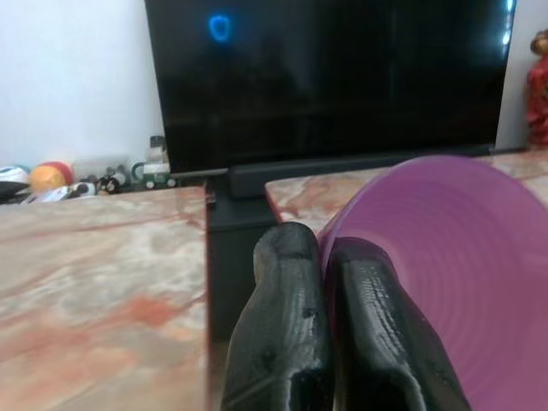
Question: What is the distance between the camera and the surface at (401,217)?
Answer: About 14.2 cm from the camera.

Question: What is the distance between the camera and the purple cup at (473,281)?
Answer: About 13.4 cm from the camera.

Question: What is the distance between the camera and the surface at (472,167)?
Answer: About 11.0 cm from the camera.

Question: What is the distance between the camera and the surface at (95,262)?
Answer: About 44.1 cm from the camera.

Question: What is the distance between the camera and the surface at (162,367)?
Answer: About 28.1 cm from the camera.

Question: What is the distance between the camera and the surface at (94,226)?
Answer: About 54.4 cm from the camera.

